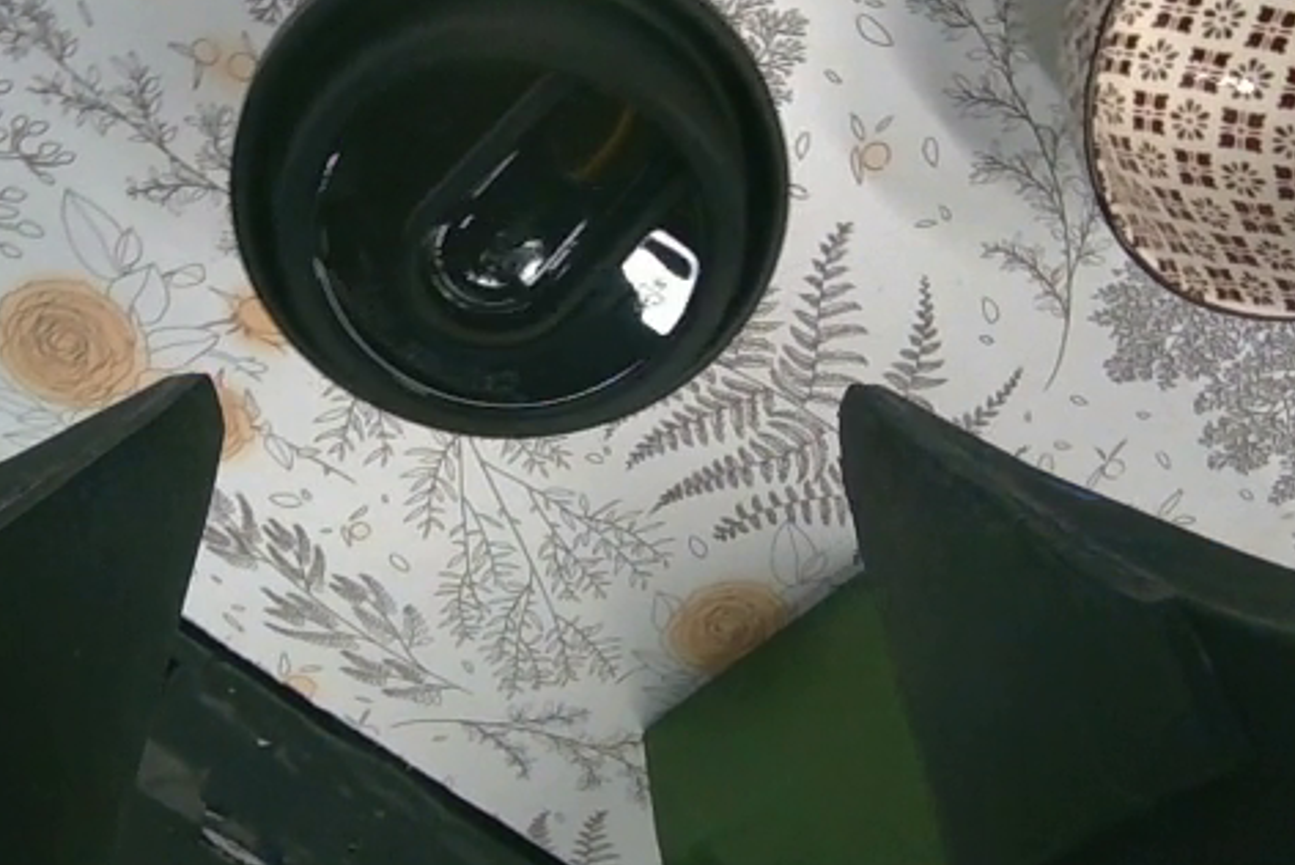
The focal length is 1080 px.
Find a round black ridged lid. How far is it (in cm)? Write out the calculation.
Pixel: (511, 174)
Opposite edges: (234, 181), (786, 181)
Size in pixels = 786 − 234 = 552 px
Real size ≈ 8.6 cm
Depth = focal length × real size ÷ size in pixels = 1080 × 8.6 ÷ 552 = 16.8 cm
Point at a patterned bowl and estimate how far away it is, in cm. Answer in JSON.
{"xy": [1249, 34], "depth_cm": 25.1}
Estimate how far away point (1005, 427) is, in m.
0.310
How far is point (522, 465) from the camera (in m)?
0.310
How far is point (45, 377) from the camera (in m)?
0.291
